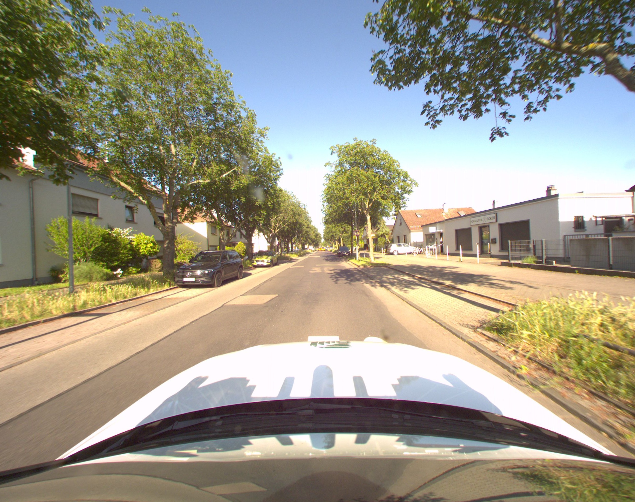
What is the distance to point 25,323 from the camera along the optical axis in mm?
5934

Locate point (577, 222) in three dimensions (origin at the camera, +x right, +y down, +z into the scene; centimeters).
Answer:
(1342, -147, 1222)

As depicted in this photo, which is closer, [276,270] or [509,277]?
[509,277]

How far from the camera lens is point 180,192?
13.3m

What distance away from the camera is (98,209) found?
18405mm

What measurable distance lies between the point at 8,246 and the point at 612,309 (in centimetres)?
2200

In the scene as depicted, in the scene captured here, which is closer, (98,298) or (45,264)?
(98,298)

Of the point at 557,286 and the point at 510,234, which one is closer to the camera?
the point at 557,286

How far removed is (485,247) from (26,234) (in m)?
29.0

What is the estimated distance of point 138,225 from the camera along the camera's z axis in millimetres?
22424

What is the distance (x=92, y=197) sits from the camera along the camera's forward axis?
17.9m

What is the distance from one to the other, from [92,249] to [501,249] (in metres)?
25.5

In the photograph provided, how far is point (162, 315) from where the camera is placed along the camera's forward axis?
6.49 m

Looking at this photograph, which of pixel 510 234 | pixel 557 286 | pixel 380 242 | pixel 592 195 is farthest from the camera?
pixel 380 242

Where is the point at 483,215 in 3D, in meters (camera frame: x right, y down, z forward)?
(12.51, -2.60, 18.07)

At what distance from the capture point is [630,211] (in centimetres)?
1211

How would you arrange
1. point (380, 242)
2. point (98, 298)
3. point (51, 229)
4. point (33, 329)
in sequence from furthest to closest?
point (380, 242) → point (51, 229) → point (98, 298) → point (33, 329)

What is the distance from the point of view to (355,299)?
736 centimetres

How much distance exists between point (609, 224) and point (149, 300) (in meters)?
21.5

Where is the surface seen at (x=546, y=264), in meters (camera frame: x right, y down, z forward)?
(11.14, 0.63, 11.59)

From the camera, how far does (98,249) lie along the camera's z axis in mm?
16275

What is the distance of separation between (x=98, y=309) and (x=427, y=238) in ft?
97.7

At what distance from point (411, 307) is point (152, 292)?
9658 mm
